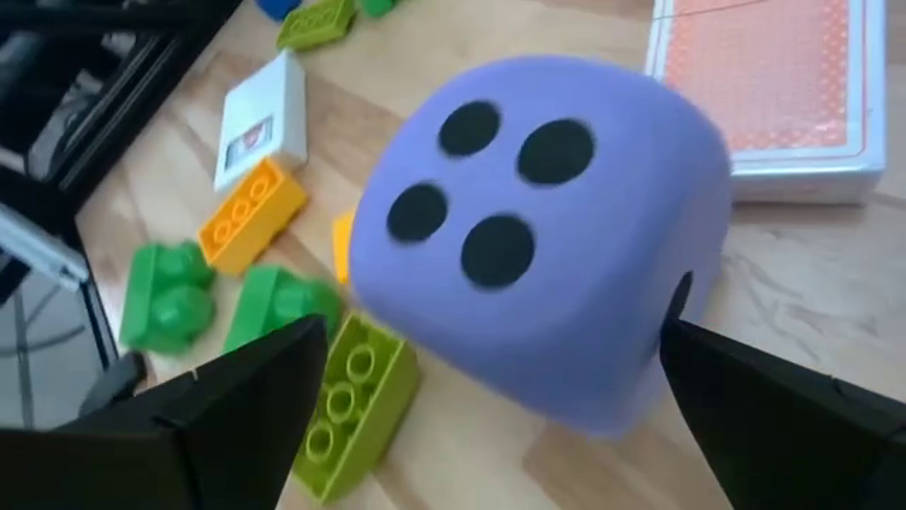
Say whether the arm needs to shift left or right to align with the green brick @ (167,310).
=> left
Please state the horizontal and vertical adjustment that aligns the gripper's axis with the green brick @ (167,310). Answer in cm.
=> 16.9 cm to the left, 6.1 cm down
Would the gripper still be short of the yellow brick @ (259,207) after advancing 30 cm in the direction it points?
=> no
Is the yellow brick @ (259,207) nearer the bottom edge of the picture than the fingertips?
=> no
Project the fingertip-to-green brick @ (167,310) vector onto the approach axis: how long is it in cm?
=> 13.0 cm
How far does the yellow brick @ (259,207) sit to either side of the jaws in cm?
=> 11.7 cm to the left
